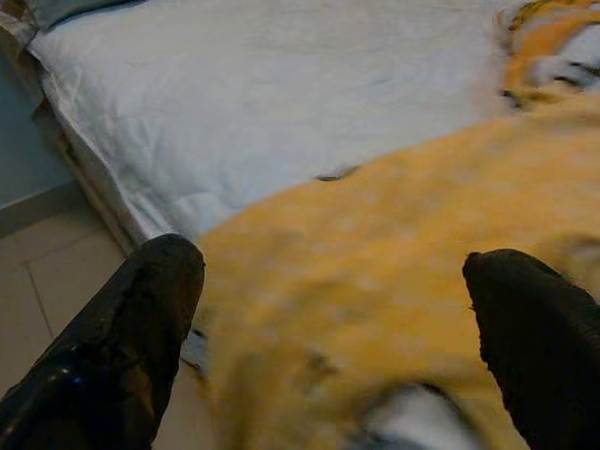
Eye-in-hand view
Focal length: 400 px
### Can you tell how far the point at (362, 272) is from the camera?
25.3 centimeters

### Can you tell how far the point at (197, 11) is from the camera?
79.6 centimeters

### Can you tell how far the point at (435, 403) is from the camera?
18.9 centimeters

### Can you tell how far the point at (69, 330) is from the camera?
6.3 centimeters

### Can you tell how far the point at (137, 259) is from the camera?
8.3 centimeters

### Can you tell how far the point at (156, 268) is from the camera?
8.1 centimeters

